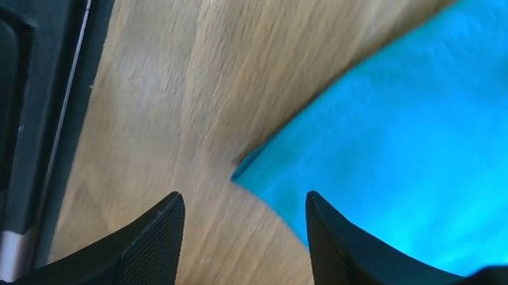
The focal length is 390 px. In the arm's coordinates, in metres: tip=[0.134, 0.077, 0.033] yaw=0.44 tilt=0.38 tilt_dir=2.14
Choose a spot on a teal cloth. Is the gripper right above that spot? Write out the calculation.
Teal cloth: pixel (440, 144)
Spot straight below the gripper: (246, 171)
Error right in the picture ≈ 0.077 m
Error up in the picture ≈ 0.015 m
Picture right, in the arm's axes = (cos(yaw), sin(yaw)) = (cos(0.44), sin(0.44)) = (0.905, 0.426)
Picture up, in the arm's axes = (-sin(yaw), cos(yaw)) = (-0.426, 0.905)
Move = error right × picture right + error up × picture up = 0.077 × (0.905, 0.426) + 0.015 × (-0.426, 0.905) = (0.063, 0.046) m
Goal = tip + move = (0.134, 0.077) + (0.063, 0.046) = (0.197, 0.123) m
Length of the move = √(0.063² + 0.046²) = 0.078 m
Lined up (within 0.02 m)? 0.078 ≥ 0.02, so no
